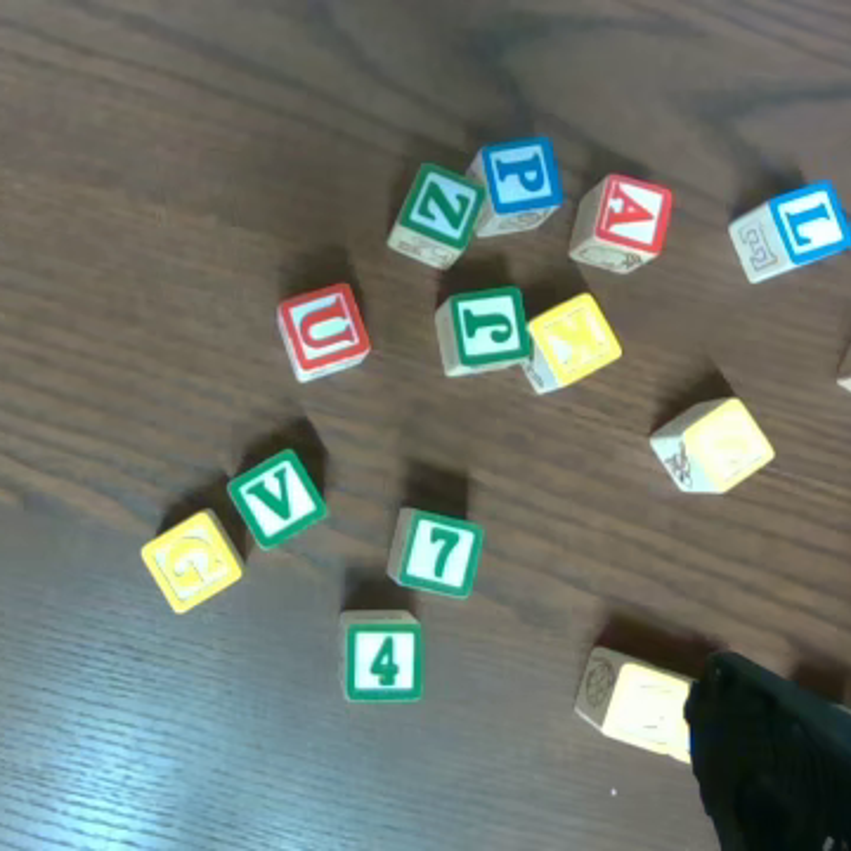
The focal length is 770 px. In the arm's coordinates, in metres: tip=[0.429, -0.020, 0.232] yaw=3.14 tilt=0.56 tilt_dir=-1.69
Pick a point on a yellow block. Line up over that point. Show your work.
Yellow block: at (190, 556)
Going straight down, the gripper lands at: (268, 557)
Error right in the image ~ -0.031 m
Error up in the image ~ 0.003 m
Image right, in the arm's axes = (cos(yaw), sin(yaw)) = (cos(3.14), sin(3.14)) = (-1.000, 0.002)
Image up, in the arm's axes = (-sin(yaw), cos(yaw)) = (-0.002, -1.000)
Move = error right * image right + error up * image up = -0.031 * (-1.000, 0.002) + 0.003 * (-0.002, -1.000) = (0.031, -0.003) m
New position = tip + move = (0.429, -0.020) + (0.031, -0.003) = (0.460, -0.023) m
Length of the move = sqrt(0.031**2 + (-0.003)**2) = 0.031 m
Lined up before the move (within 0.02 m)? 0.031 >= 0.02, so no
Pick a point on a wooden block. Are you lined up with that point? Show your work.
Wooden block: at (793, 232)
Going straight down, the gripper lands at: (268, 557)
Error right in the image ~ 0.219 m
Error up in the image ~ 0.138 m
Image right, in the arm's axes = (cos(yaw), sin(yaw)) = (cos(3.14), sin(3.14)) = (-1.000, 0.002)
Image up, in the arm's axes = (-sin(yaw), cos(yaw)) = (-0.002, -1.000)
Move = error right * image right + error up * image up = 0.219 * (-1.000, 0.002) + 0.138 * (-0.002, -1.000) = (-0.219, -0.138) m
New position = tip + move = (0.429, -0.020) + (-0.219, -0.138) = (0.210, -0.158) m
Length of the move = sqrt((-0.219)**2 + (-0.138)**2) = 0.259 m
Lined up (within 0.02 m)? 0.259 >= 0.02, so no
